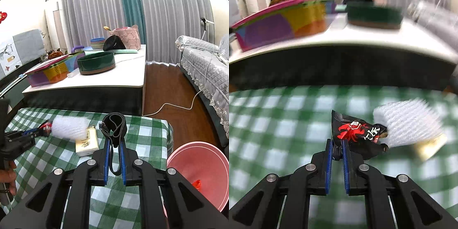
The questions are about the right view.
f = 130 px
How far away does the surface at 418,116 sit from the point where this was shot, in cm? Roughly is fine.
I'd say 13 cm.
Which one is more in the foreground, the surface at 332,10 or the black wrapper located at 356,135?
The black wrapper located at 356,135 is closer.
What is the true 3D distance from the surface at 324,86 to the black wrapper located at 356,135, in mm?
~166 mm
